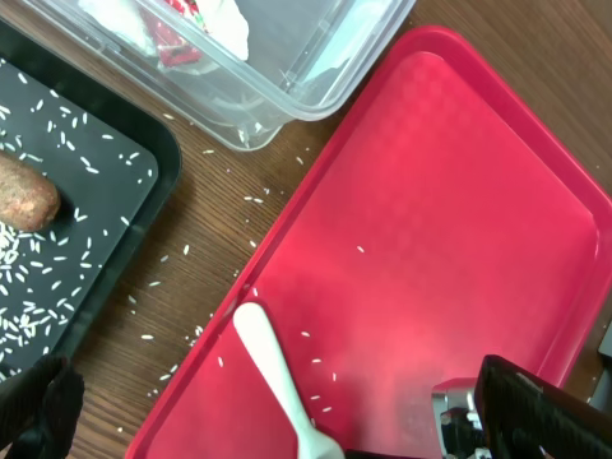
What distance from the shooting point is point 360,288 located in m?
0.312

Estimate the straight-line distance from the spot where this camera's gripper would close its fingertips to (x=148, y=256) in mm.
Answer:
185

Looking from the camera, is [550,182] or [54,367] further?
[550,182]

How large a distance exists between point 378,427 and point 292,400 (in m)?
0.078

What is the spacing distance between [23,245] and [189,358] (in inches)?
4.73

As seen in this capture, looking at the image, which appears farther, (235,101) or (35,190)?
(235,101)

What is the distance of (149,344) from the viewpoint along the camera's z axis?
0.255 metres

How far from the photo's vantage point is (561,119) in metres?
0.395

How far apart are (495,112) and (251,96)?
0.712ft

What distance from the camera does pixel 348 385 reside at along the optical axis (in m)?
0.309

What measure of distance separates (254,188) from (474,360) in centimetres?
23.6

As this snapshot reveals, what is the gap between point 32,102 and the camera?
227mm

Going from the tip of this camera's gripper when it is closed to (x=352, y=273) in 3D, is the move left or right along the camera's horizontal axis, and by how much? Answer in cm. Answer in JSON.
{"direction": "right", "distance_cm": 4.1}

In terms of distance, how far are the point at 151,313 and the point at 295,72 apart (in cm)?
18.9

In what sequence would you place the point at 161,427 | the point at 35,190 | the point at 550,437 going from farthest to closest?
the point at 161,427
the point at 35,190
the point at 550,437

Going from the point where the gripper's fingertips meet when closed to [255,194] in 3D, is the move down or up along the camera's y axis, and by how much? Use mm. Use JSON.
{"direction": "up", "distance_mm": 58}

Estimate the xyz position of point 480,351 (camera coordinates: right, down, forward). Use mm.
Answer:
(146, 103, 357)

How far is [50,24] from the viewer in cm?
23.0

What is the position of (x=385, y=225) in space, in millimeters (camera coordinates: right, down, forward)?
(60, -3, 321)

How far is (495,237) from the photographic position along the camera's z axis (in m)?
0.364

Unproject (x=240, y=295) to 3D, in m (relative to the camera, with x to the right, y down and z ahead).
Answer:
(-0.044, 0.044, 0.276)

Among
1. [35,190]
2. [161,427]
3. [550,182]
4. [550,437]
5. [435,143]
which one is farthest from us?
[550,182]

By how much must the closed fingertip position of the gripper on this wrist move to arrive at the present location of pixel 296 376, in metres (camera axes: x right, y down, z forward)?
(0.000, 0.070, 0.197)

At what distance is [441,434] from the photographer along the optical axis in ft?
0.724

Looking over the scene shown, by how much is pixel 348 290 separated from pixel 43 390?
0.804ft

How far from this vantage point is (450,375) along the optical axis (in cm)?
34.5

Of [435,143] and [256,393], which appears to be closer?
[256,393]
